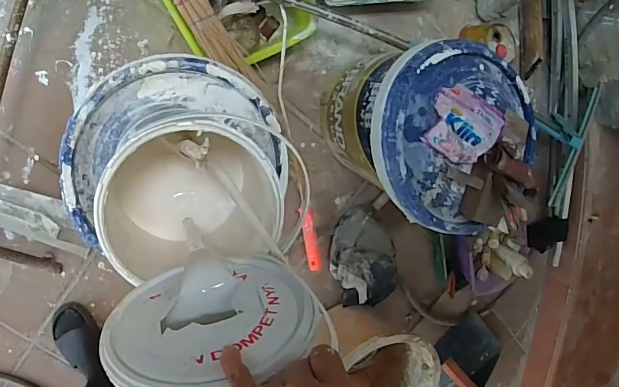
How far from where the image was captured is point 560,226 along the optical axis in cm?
120.5

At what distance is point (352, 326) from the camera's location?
1014 millimetres

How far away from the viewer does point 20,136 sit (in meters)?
0.83

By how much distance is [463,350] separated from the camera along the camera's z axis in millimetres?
1290

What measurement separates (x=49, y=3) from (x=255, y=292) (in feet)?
2.54

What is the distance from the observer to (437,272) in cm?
118.1

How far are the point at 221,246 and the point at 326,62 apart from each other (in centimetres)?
55.9

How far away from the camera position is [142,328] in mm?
346

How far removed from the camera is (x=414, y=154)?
27.83 inches

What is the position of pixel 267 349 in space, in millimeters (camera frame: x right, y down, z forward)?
(-27, 110, 321)

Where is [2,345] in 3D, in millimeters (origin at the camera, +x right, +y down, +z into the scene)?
(-717, 356, 897)

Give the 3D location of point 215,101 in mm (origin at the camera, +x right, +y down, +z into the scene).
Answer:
(-117, -120, 599)

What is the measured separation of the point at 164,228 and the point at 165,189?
0.05 metres

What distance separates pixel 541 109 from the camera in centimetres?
123.2

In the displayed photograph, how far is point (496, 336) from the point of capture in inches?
52.85
